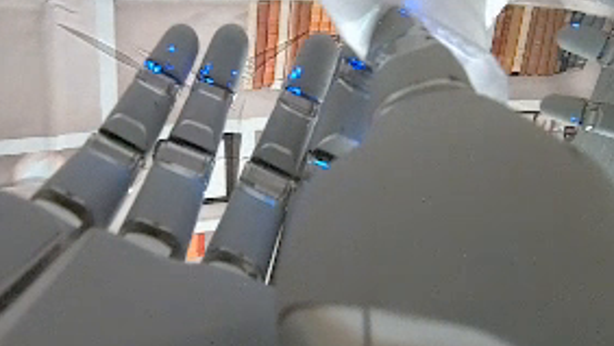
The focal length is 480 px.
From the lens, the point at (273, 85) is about 59.5 cm away.
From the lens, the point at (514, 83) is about 90.2 cm away.
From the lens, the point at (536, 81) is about 92.9 cm away.
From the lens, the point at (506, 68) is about 87.5 cm away.
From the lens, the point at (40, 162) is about 49.7 cm away.
